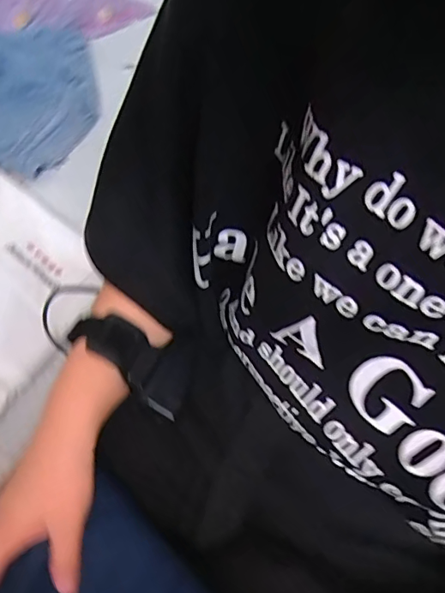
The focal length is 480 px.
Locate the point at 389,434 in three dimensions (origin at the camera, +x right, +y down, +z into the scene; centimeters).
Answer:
(9.1, 8.3, 28.6)

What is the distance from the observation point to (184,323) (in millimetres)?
389

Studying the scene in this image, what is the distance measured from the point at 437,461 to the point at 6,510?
0.268 meters

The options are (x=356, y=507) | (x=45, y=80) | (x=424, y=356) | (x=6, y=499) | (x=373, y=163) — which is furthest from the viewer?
(x=45, y=80)

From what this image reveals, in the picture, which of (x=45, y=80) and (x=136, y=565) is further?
(x=45, y=80)

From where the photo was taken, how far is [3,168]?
0.687 m

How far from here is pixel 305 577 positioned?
352mm

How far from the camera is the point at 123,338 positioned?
1.139ft

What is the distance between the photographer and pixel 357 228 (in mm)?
244

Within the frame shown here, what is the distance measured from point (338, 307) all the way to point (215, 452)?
17.1cm

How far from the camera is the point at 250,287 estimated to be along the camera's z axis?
1.046 ft

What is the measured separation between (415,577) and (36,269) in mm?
500

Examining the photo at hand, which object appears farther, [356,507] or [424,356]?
[356,507]

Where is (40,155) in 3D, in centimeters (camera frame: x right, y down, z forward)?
(-27.8, -20.3, 73.5)

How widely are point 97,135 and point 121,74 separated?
138mm

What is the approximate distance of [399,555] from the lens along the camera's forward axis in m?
0.348

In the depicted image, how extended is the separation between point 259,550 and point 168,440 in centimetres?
11.3

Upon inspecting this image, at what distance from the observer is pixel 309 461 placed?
0.345 metres

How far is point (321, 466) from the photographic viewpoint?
34.4 centimetres

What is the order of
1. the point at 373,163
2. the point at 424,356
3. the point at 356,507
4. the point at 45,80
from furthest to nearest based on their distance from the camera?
1. the point at 45,80
2. the point at 356,507
3. the point at 424,356
4. the point at 373,163

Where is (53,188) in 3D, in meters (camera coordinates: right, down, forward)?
(-0.248, -0.147, 0.701)

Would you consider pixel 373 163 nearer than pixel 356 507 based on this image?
Yes

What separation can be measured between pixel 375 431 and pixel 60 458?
0.203 m
